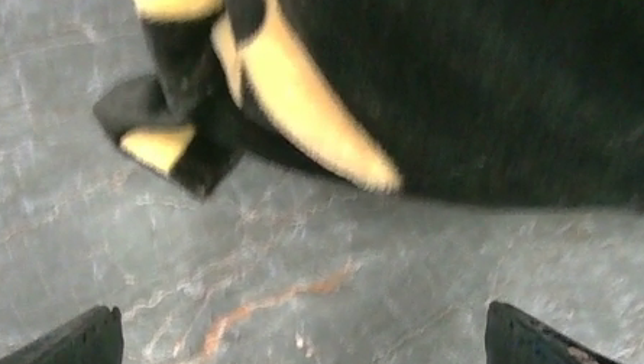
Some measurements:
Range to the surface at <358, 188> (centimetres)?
~33.3 cm.

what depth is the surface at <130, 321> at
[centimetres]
~29.9 cm.

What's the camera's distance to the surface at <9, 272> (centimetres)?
~30.5 cm.

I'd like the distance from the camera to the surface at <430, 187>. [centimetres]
~22.0 cm.

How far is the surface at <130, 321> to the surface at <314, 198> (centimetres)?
~11.1 cm.

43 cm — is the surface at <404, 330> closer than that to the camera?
Yes.

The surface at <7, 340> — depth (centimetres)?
~29.2 cm.

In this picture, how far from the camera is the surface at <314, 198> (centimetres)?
~32.9 cm.

